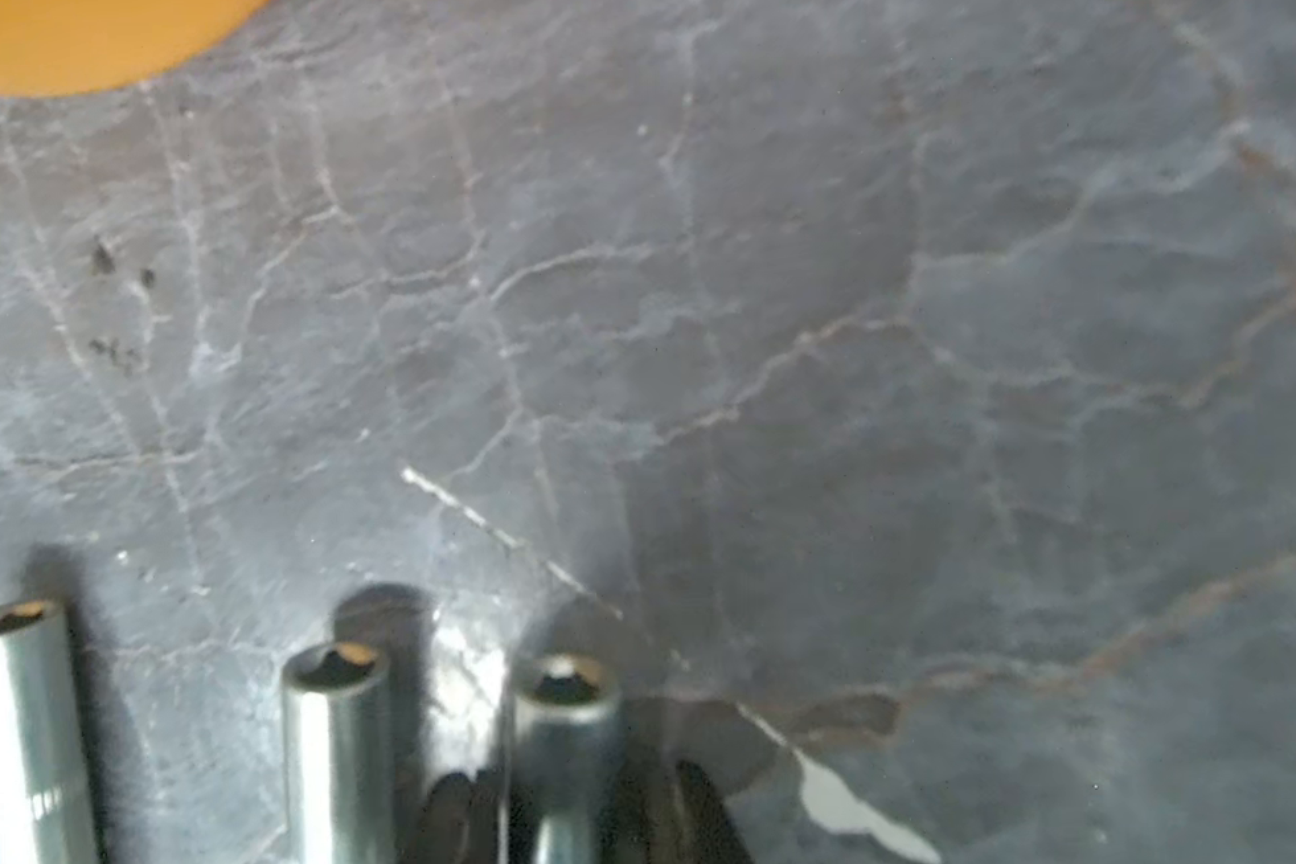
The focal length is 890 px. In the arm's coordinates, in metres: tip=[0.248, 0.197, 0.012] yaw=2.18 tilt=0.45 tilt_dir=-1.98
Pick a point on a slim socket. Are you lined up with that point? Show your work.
Slim socket: pixel (565, 701)
Spot straight below the gripper: (576, 813)
Offset right in the picture ~ 0.000 m
Offset up in the picture ~ 0.014 m
Picture right, in the arm's axes = (cos(yaw), sin(yaw)) = (cos(2.18), sin(2.18)) = (-0.572, 0.820)
Picture up, in the arm's axes = (-sin(yaw), cos(yaw)) = (-0.820, -0.572)
Move = offset right * picture right + offset up * picture up = 0.000 * (-0.572, 0.820) + 0.014 * (-0.820, -0.572) = (-0.011, -0.008) m
Target = tip + move = (0.248, 0.197) + (-0.011, -0.008) = (0.237, 0.189) m
Length of the move = sqrt((-0.011)**2 + (-0.008)**2) = 0.014 m
Lined up (within 0.02 m)? 0.014 < 0.02, so yes
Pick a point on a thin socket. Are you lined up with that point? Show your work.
Thin socket: pixel (19, 680)
Spot straight below the gripper: (576, 813)
Offset right in the picture ~ -0.068 m
Offset up in the picture ~ 0.007 m
Picture right, in the arm's axes = (cos(yaw), sin(yaw)) = (cos(2.18), sin(2.18)) = (-0.572, 0.820)
Picture up, in the arm's axes = (-sin(yaw), cos(yaw)) = (-0.820, -0.572)
Move = offset right * picture right + offset up * picture up = -0.068 * (-0.572, 0.820) + 0.007 * (-0.820, -0.572) = (0.033, -0.060) m
Target = tip + move = (0.248, 0.197) + (0.033, -0.060) = (0.281, 0.137) m
Length of the move = sqrt(0.033**2 + (-0.060)**2) = 0.068 m
Lined up (within 0.02 m)? 0.068 >= 0.02, so no
